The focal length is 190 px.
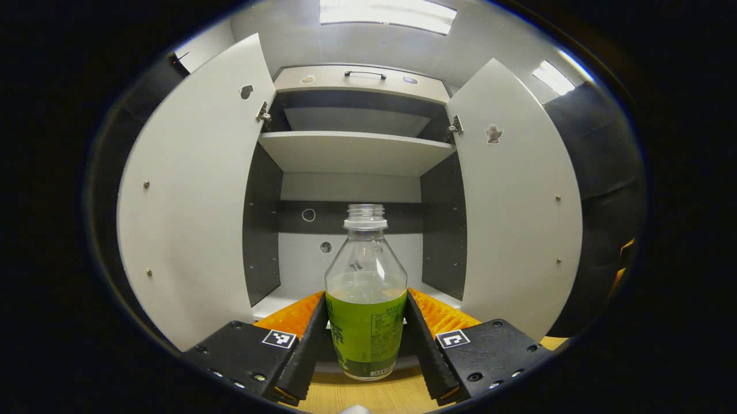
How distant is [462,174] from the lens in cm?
37.1

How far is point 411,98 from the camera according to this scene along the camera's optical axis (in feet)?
1.28

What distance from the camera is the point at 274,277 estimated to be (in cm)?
44.8

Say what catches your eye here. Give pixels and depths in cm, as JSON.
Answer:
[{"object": "cabinet", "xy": [357, 152], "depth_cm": 44.1}, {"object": "bottle", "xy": [365, 299], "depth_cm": 9.7}]

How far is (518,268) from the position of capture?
19.9 centimetres

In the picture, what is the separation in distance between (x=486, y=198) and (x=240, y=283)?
18.84 inches

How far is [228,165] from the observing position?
21.6cm

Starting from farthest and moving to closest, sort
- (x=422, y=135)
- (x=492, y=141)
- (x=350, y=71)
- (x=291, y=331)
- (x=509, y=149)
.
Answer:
1. (x=422, y=135)
2. (x=350, y=71)
3. (x=492, y=141)
4. (x=509, y=149)
5. (x=291, y=331)

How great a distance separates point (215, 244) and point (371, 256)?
0.754 ft

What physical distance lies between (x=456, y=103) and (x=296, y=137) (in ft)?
1.29

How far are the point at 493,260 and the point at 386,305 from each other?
0.884 feet

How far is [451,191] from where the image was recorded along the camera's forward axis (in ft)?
1.39

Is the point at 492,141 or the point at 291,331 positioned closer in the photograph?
the point at 291,331

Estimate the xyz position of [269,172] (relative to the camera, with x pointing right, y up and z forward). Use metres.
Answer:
(-0.258, 0.111, 0.428)

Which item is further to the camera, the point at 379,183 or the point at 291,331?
the point at 379,183

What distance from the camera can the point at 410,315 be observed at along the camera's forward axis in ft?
0.34

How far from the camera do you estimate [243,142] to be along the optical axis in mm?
249

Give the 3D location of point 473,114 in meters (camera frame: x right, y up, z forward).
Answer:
(0.228, 0.232, 0.297)
